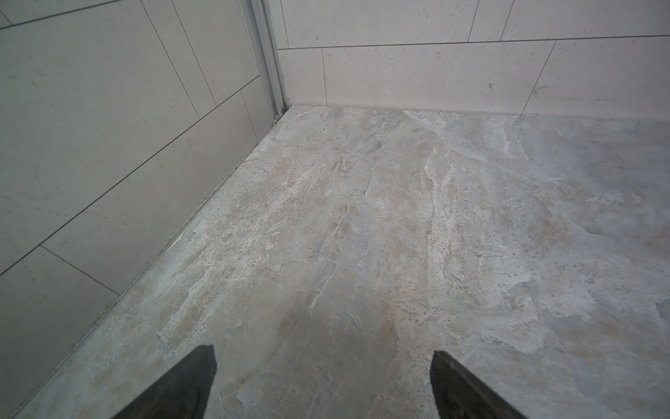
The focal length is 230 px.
- point (159, 276) depth from viewpoint (cm): 22.2
- farthest of point (199, 125) and point (90, 239): point (199, 125)
- farther target (point (216, 130), point (266, 176)): point (216, 130)
